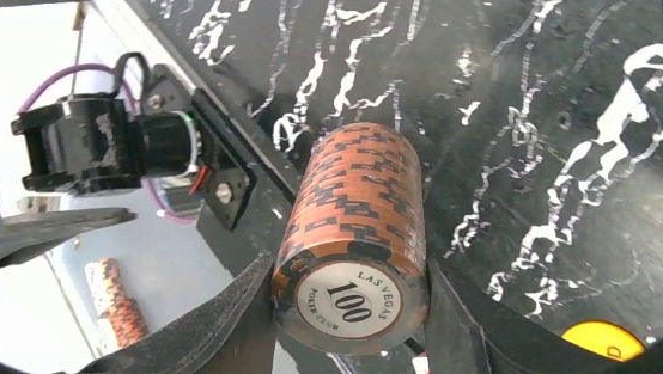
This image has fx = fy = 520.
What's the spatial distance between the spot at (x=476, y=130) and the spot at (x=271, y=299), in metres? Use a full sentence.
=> The 3D distance between the spot at (x=476, y=130) and the spot at (x=271, y=299) comes to 0.208 metres.
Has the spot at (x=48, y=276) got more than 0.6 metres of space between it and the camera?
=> yes
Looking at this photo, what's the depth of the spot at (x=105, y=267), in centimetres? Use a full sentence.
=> In this image, the depth of the spot at (x=105, y=267) is roughly 73.6 centimetres.
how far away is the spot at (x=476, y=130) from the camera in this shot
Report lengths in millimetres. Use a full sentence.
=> The distance between the lens and the spot at (x=476, y=130) is 301 millimetres.
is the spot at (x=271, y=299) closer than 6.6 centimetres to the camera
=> no
